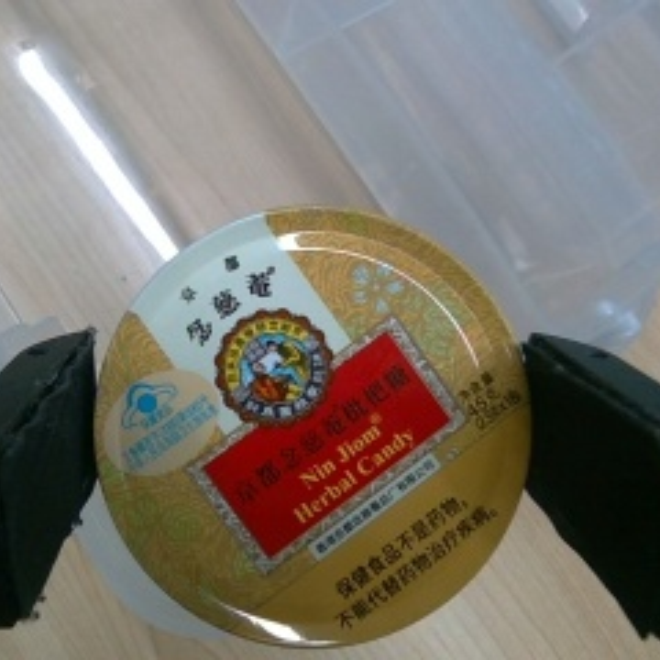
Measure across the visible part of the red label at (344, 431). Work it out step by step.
Real size ≈ 3.3 cm
Edges: (235, 514), (420, 375)
Size in the image = √((420 - 235)² + (514 - 375)²) = 231 px
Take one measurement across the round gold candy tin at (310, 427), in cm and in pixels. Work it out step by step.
Real size ≈ 6.3 cm
Edges: (97, 427), (529, 427)
Size in the image = 529 - 97 = 432 px
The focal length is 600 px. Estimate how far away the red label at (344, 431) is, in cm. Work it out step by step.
Distance = focal length · real size / size in the image = 600 · 3.3 / 231 = 8.6 cm
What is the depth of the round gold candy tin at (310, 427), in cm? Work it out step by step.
Distance = focal length · real size / size in the image = 600 · 6.3 / 432 = 8.8 cm
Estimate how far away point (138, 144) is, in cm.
27.3
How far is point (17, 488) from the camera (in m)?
0.068
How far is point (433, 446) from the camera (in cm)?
8.6
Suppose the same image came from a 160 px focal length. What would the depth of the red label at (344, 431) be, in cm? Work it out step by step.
Distance = focal length · real size / size in the image = 160 · 3.3 / 231 = 2.3 cm
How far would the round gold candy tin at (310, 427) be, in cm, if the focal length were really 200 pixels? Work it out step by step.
Distance = focal length · real size / size in the image = 200 · 6.3 / 432 = 2.9 cm
